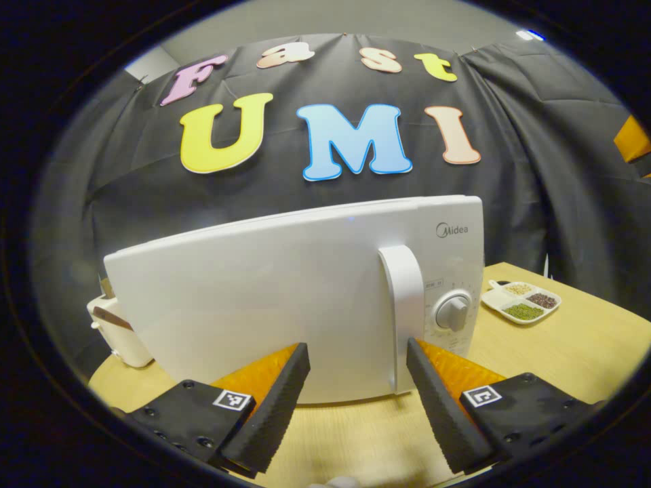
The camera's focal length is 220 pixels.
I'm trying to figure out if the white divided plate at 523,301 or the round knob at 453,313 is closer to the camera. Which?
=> The round knob
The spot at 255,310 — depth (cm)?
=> 16.5 centimetres
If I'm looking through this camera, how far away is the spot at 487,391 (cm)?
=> 5.1 centimetres
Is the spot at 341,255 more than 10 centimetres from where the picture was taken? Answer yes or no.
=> Yes
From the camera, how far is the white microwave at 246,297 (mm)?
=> 163 millimetres
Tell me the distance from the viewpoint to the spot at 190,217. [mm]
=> 599 millimetres
